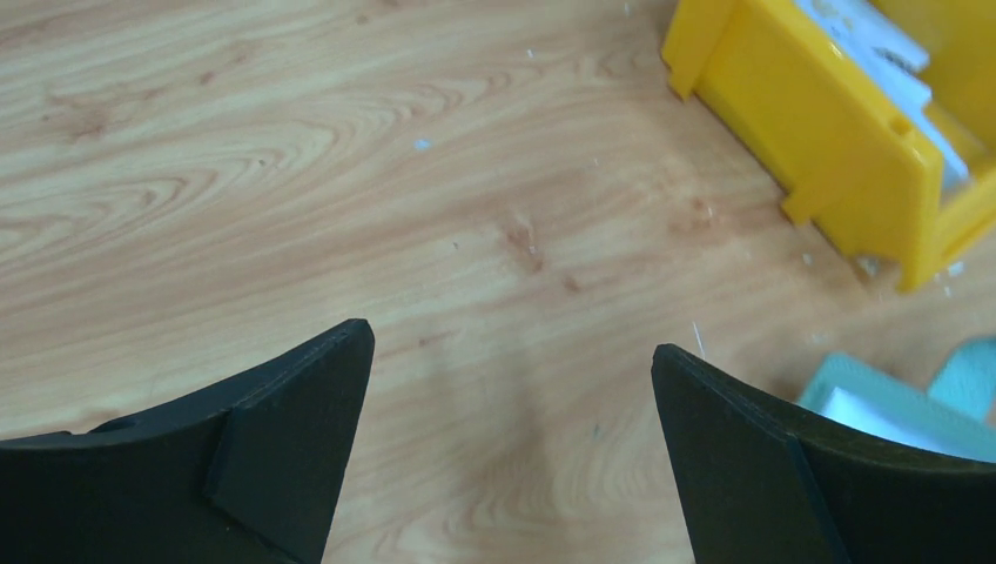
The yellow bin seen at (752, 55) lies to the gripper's right.
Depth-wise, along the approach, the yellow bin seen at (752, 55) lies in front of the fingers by 137 mm.
